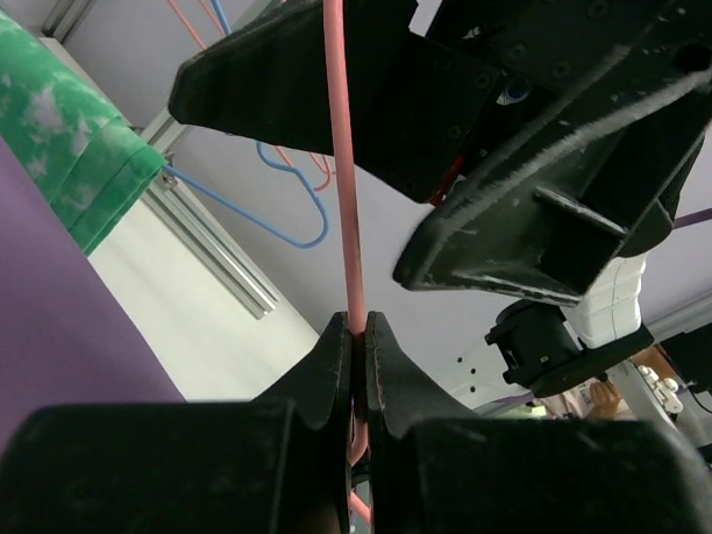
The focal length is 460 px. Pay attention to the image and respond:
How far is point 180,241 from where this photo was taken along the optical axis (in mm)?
711

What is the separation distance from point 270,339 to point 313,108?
647 millimetres

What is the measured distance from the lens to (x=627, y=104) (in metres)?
0.10

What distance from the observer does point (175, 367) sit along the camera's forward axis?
1.888ft

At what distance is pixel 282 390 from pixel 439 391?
1.14 inches

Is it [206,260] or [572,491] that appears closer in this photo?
[572,491]

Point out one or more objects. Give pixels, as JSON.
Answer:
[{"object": "trousers", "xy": [36, 322]}, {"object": "blue hanger", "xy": [265, 221]}]

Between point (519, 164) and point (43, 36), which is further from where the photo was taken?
point (43, 36)

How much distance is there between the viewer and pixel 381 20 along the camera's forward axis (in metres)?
0.14

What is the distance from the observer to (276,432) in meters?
0.04

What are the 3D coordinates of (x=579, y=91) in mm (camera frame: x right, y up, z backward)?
(50, 39, -100)

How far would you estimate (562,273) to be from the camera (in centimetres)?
13.5

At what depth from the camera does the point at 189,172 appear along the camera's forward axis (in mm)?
824

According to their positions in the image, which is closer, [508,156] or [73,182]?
[508,156]

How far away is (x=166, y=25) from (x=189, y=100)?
772mm

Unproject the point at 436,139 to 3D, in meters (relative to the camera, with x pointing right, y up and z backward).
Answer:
(0.028, 0.045, -0.158)

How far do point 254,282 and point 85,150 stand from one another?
1.595ft

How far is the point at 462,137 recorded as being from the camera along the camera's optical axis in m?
0.15
